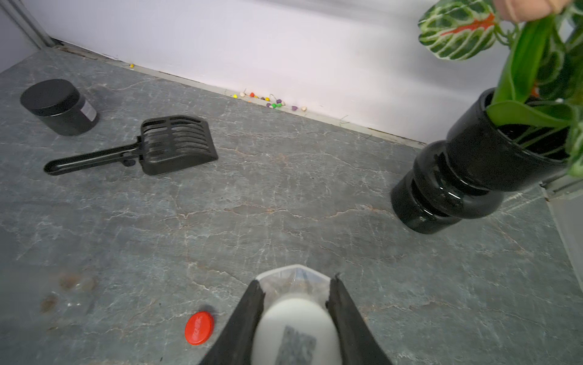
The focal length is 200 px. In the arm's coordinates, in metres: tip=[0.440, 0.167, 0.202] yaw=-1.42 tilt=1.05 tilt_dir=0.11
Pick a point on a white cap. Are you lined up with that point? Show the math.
White cap: pixel (295, 319)
Spot straight below the gripper: (283, 312)
Offset right in the image ≈ -0.002 m
Offset up in the image ≈ -0.010 m
Image right, in the arm's axes = (cos(yaw), sin(yaw)) = (cos(-1.42), sin(-1.42)) = (0.150, -0.989)
Image up, in the arm's axes = (-sin(yaw), cos(yaw)) = (0.989, 0.150)
Move = offset right × image right + offset up × image up = -0.002 × (0.150, -0.989) + (-0.010) × (0.989, 0.150) = (-0.010, 0.000) m
Goal = tip + move = (0.440, 0.167) + (-0.010, 0.000) = (0.430, 0.167) m
Distance to move = √((-0.010)² + 0.000²) = 0.010 m
Lined up (within 0.02 m)? 0.010 < 0.02, so yes
